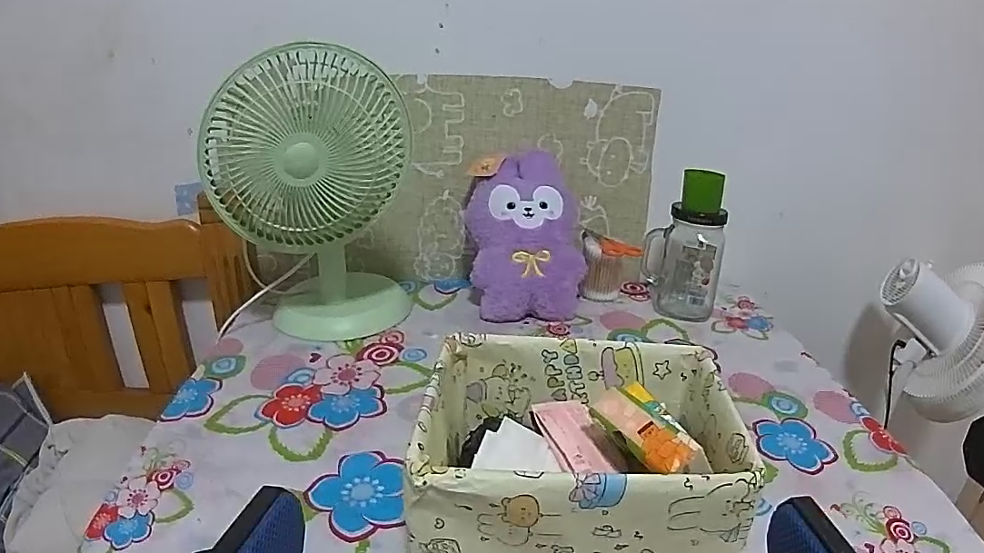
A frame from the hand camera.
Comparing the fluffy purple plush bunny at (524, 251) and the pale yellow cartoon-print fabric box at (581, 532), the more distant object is the fluffy purple plush bunny.
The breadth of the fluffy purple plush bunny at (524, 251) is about 13 centimeters.
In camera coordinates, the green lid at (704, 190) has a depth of 63 centimeters.
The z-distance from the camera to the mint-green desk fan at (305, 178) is 48 centimeters.
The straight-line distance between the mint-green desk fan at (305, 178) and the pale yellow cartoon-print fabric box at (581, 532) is 39 centimeters.
